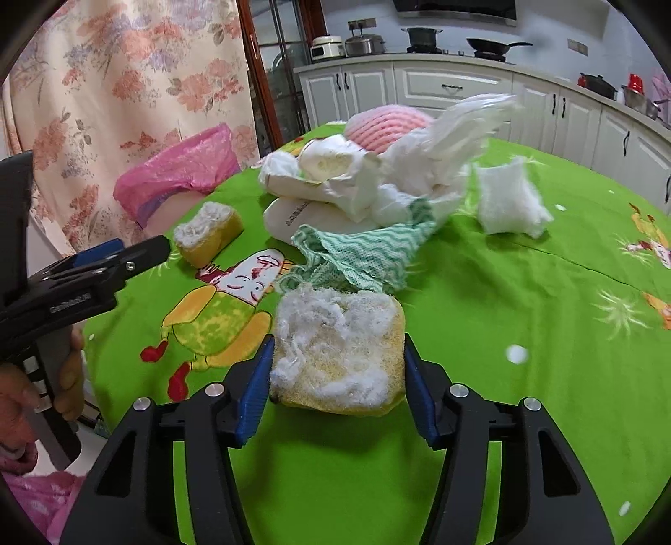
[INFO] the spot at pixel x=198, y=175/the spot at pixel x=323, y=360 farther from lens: spot at pixel x=198, y=175
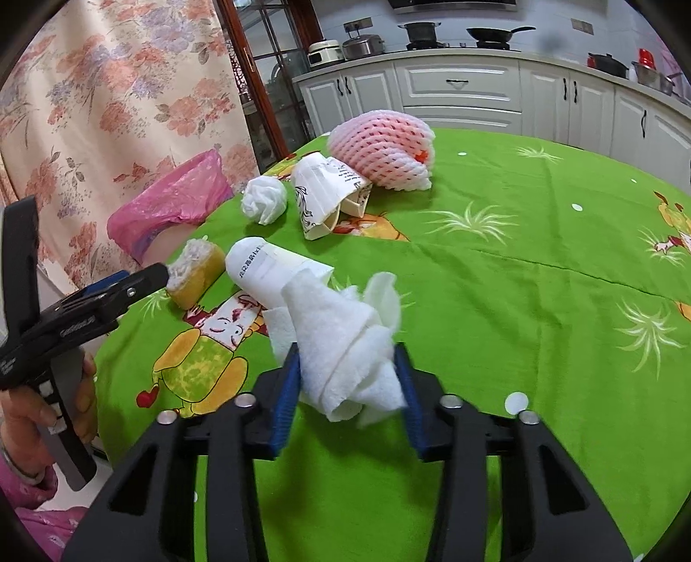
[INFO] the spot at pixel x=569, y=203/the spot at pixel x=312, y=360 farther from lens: spot at pixel x=569, y=203
